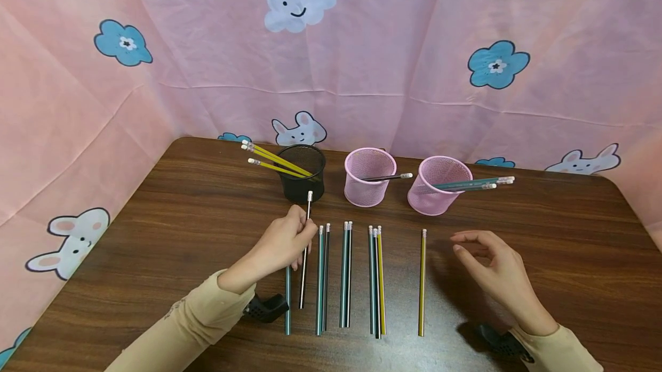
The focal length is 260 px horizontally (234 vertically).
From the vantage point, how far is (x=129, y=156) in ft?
1.627

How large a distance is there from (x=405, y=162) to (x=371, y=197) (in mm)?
173

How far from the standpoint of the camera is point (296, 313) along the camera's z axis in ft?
1.271

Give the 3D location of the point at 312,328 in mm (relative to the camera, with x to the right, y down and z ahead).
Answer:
(-27, 229, 374)

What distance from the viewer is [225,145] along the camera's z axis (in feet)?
1.996

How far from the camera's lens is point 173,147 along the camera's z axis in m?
0.606

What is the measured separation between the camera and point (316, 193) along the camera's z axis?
0.521 m

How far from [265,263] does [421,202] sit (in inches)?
12.89

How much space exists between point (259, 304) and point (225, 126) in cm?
44.3

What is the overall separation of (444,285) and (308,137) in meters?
0.419

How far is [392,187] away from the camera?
52.7cm

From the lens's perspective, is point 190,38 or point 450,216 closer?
point 190,38

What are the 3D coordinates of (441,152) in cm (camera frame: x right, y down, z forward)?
(24.2, -8.2, 55.3)

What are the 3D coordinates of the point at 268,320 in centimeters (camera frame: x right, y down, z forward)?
(-7.6, 18.2, 31.6)

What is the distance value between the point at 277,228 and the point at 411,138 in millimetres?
351

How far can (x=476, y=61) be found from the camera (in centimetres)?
38.6

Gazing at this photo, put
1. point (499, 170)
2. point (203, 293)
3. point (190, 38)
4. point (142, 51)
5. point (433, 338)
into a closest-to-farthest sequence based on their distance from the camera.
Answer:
point (203, 293), point (433, 338), point (190, 38), point (142, 51), point (499, 170)

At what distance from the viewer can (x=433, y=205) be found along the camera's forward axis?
1.623 feet

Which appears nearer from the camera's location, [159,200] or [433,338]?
[433,338]

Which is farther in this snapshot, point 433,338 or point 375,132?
point 375,132

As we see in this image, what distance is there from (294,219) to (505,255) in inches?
11.03

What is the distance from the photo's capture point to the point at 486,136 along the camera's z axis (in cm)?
49.8

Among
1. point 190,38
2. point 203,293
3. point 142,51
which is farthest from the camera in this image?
point 142,51
